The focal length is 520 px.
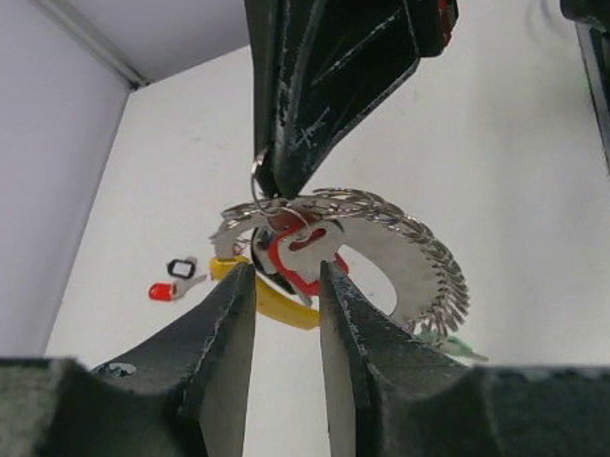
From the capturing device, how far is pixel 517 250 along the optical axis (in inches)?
17.74

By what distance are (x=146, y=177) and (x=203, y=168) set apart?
117 mm

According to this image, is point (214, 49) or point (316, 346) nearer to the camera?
point (316, 346)

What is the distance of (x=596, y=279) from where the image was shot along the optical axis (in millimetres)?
410

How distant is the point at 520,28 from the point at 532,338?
335 mm

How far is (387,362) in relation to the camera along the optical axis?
0.080 meters

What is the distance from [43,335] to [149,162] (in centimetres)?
29.5

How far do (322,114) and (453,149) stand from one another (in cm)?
38.0

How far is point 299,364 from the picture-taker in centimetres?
50.8

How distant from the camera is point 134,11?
83.9cm

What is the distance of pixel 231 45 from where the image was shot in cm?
88.6

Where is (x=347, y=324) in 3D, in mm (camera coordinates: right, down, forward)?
(8, 18, 98)

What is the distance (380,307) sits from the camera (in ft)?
1.613

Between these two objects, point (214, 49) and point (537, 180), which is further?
point (214, 49)

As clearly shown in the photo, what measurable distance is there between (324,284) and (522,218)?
383mm

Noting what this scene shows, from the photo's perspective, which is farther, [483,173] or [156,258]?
[156,258]

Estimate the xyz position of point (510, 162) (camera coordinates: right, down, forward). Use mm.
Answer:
(192, -62, 490)

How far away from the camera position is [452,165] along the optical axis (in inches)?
20.50

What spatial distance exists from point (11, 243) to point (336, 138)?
691 mm

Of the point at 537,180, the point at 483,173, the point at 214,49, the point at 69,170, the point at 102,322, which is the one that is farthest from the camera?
the point at 214,49

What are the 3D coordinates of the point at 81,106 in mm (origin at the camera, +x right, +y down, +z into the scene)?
(-380, -207, 866)

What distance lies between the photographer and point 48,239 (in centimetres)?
77.5

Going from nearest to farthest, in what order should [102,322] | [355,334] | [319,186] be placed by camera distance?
[355,334], [319,186], [102,322]
